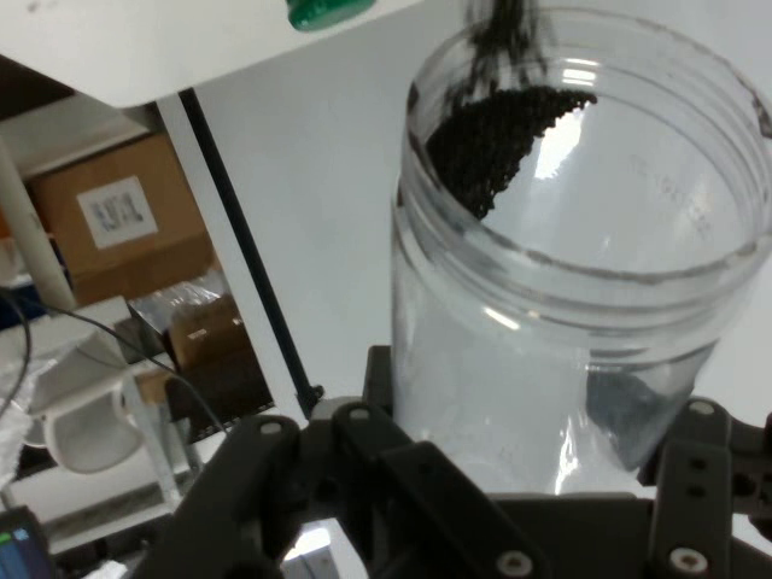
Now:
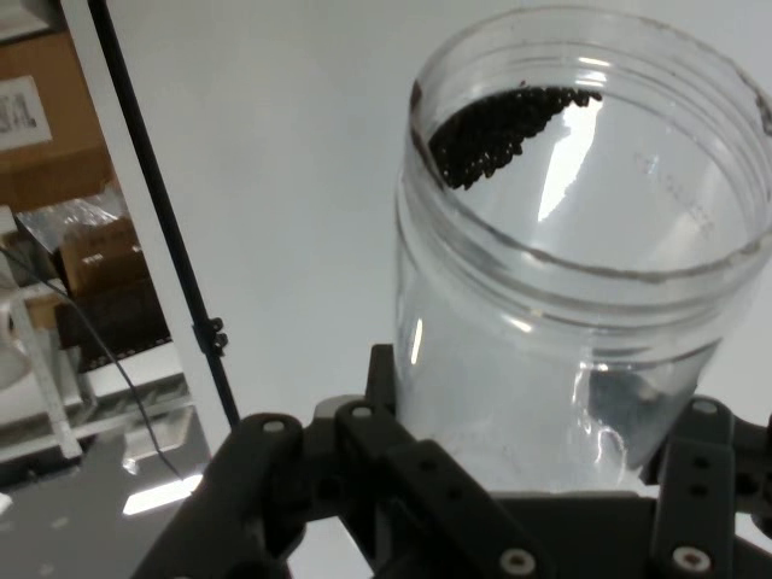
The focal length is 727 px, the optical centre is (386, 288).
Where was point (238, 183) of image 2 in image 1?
[328, 255]
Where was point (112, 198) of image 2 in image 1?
[215, 278]
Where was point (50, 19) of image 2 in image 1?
[149, 124]
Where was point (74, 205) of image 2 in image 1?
[180, 288]
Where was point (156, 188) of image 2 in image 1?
[256, 270]
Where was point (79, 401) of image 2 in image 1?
[187, 469]
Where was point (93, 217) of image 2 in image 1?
[197, 297]
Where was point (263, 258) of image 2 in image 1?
[356, 324]
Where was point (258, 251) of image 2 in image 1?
[351, 317]
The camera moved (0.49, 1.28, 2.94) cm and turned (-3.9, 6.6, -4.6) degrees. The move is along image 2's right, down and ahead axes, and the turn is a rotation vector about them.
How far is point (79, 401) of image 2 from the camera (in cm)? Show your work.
In image 1: (187, 469)
Lens distortion: small
Corrected for the turn = (187, 469) rotated by (3.9, -6.6, 4.6) degrees = (85, 403)
Shift in x = 85 − 79 = 6 px, too small to triangulate
Depth ≈ 262.5 cm
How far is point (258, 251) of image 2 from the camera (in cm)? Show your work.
In image 1: (351, 317)
Lens distortion: small
Corrected for the turn = (351, 317) rotated by (3.9, -6.6, 4.6) degrees = (266, 261)
Shift in y = 261 − 251 = 10 px
Pixels from centre = 261 − 288 = -27 px
Depth = (focal length × move down − pixels from centre × move ahead) / shift = (727 × 1.28 − (-27) × 2.94) / 10 = (930.56 − (-79.38)) / 10 = 1009.94 / 10 = 101.0 cm
